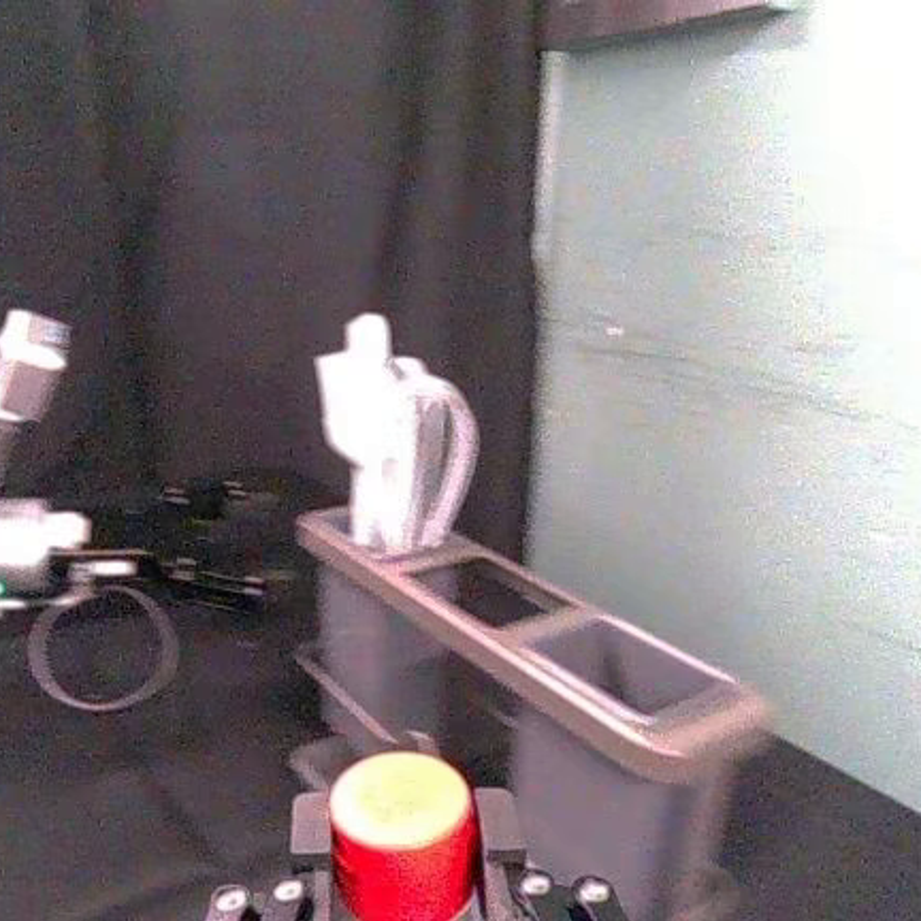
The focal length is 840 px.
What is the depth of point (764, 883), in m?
0.42
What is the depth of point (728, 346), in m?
0.81
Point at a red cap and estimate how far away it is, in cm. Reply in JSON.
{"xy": [401, 815], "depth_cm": 15.6}
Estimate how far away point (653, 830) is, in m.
0.28
